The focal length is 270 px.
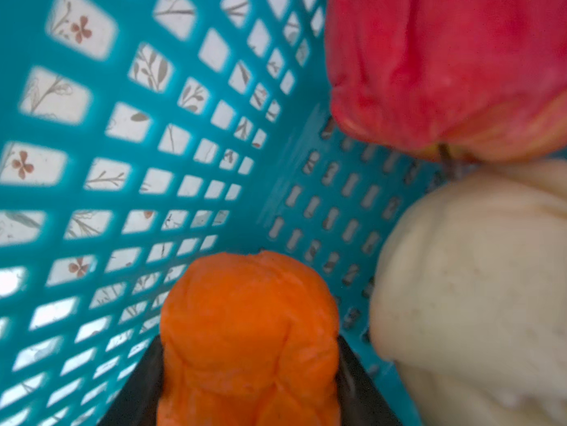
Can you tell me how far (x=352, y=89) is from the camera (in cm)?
7.4

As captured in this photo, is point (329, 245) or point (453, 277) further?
point (329, 245)

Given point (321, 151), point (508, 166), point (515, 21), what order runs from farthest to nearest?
point (321, 151) > point (508, 166) > point (515, 21)

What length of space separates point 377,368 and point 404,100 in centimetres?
10.7

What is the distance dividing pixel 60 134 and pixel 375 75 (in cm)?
6.6

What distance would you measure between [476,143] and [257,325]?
0.07 meters

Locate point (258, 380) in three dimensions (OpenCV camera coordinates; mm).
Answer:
(-7, 43, 77)

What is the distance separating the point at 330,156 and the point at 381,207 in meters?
0.03

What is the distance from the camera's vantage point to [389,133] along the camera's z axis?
0.07 metres

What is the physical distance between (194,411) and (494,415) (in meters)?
0.07

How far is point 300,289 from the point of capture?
8.5 centimetres

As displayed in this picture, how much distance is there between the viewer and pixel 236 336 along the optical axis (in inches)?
3.00

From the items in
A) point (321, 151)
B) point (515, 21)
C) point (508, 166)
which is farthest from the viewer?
point (321, 151)

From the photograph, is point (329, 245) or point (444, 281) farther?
point (329, 245)

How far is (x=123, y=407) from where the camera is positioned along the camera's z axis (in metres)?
0.06

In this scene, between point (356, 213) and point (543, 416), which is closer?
point (543, 416)

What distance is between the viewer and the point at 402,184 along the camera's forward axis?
116 mm

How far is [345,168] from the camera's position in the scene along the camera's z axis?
0.385 ft

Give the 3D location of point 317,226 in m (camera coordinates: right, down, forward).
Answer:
(0.014, 0.005, 0.121)

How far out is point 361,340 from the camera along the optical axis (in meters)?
0.13

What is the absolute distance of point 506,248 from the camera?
64mm

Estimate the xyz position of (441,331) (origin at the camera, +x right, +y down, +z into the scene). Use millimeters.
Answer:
(34, 24, 66)

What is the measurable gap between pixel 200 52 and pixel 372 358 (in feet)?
0.42
